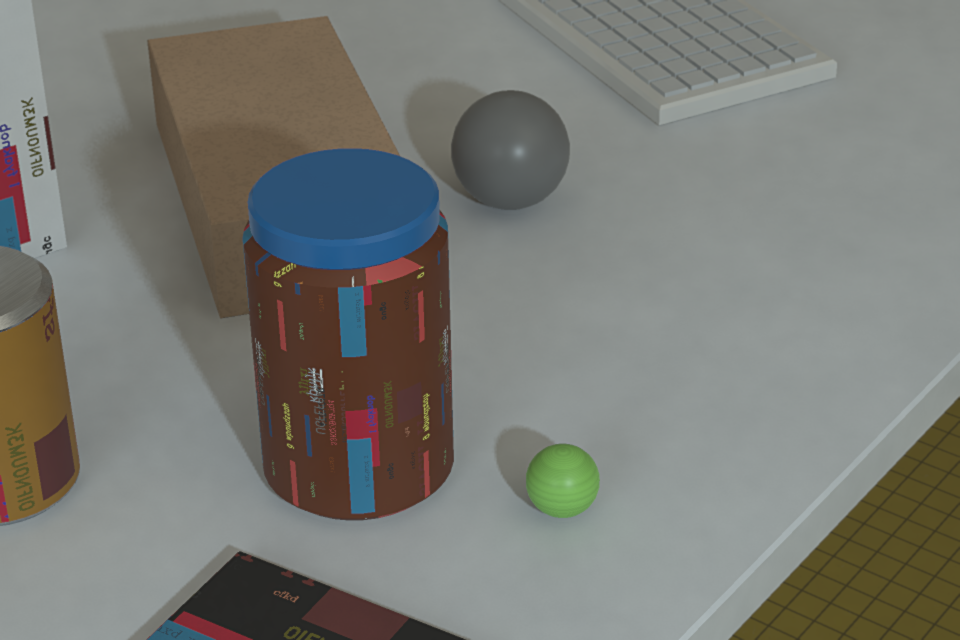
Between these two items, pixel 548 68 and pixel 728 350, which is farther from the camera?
pixel 548 68

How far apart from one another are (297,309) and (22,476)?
0.513 feet

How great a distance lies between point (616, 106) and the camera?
1.27 m

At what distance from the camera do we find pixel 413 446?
0.92 metres

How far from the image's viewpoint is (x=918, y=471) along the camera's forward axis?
2.47 m

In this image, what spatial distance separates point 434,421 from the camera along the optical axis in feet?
3.04

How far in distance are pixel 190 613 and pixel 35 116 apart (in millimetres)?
336

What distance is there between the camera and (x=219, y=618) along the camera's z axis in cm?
87.4

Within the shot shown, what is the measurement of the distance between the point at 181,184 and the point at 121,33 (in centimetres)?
24.1

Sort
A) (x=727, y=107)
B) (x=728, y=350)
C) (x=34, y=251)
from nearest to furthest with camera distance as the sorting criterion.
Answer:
(x=728, y=350), (x=34, y=251), (x=727, y=107)

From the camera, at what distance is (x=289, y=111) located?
3.772 feet

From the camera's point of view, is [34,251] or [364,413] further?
[34,251]

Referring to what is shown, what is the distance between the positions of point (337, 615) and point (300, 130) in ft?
1.13

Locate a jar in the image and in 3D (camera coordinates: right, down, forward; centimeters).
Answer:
(350, 332), at (-5.5, 0.5, 87.8)

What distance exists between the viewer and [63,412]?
0.94 metres

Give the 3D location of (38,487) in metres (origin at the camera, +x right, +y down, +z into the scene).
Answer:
(-0.199, 0.076, 0.936)

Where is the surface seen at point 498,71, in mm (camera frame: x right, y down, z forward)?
(12, -158, 1315)

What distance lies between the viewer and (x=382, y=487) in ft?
3.04
